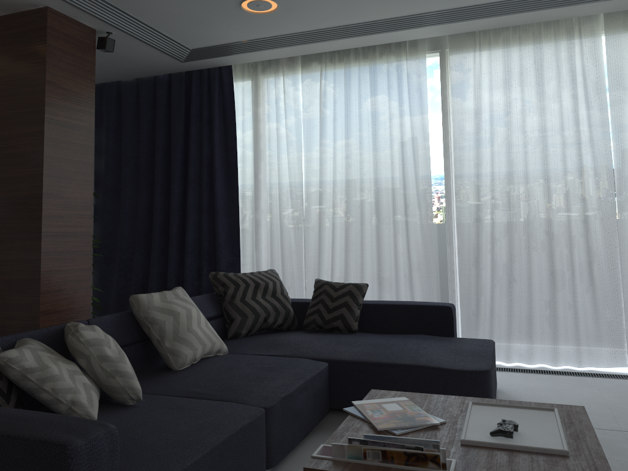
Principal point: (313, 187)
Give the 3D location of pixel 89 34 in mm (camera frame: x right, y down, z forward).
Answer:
(-1656, -1128, 3990)

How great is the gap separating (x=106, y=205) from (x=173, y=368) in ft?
9.99

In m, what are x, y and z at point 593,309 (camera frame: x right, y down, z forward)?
(1.98, 0.87, 3.83)

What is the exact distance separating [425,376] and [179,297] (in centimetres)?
139

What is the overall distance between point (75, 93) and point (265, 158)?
5.59 ft

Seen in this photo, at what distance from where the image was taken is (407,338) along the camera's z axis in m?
3.45

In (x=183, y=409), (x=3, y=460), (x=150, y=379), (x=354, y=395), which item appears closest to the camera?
(x=3, y=460)

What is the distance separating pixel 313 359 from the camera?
3036mm

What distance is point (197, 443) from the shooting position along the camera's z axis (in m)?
1.79

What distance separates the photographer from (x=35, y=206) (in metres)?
3.53

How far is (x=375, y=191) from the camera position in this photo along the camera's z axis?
448cm

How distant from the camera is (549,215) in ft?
13.0

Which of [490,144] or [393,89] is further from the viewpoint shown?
[393,89]

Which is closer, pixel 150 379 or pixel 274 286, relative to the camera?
pixel 150 379

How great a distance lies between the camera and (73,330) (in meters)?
2.13

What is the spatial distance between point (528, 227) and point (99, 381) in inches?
123

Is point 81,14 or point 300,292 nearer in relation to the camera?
point 81,14

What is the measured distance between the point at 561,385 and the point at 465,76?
91.7 inches

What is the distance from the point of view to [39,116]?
11.8 feet

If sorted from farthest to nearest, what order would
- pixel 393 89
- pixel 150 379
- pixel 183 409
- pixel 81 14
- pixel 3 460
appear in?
1. pixel 393 89
2. pixel 81 14
3. pixel 150 379
4. pixel 183 409
5. pixel 3 460

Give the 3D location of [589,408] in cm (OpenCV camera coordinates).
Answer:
(153, 123, 301)

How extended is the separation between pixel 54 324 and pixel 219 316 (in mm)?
1071

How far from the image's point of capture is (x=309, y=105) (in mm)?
4773
